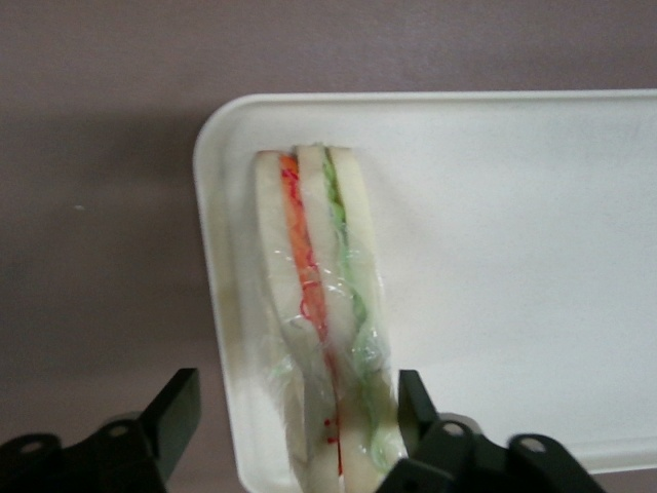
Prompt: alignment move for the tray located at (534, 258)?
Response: That's 13.5 cm to the right and 3.5 cm up.

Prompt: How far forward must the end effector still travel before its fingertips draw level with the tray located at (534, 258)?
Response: Approximately 8.2 cm.

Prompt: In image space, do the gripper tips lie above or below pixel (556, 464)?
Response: The gripper tips appear above pixel (556, 464) in the image.

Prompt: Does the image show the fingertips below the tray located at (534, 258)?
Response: Yes.

